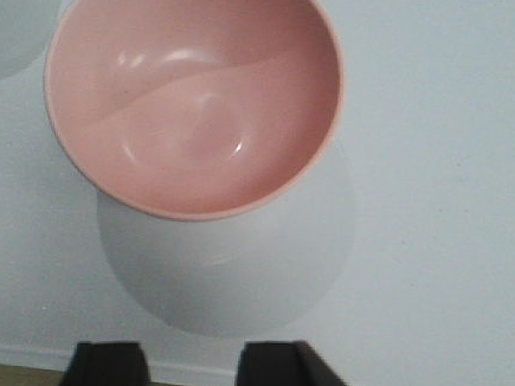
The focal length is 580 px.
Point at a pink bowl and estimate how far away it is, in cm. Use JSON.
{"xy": [192, 76], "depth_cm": 31.6}
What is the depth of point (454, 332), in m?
0.29
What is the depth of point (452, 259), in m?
0.30
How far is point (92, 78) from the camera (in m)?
0.29
